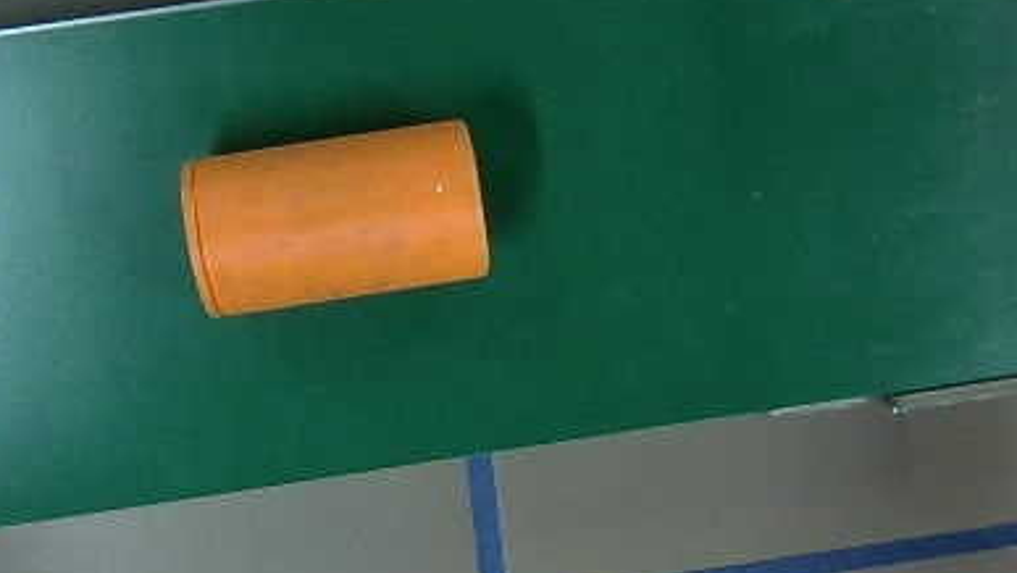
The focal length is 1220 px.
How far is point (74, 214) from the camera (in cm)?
36.3
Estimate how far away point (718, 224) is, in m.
0.374
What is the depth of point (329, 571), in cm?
46.7
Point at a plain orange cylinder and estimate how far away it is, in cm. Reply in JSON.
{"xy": [358, 216], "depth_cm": 32.8}
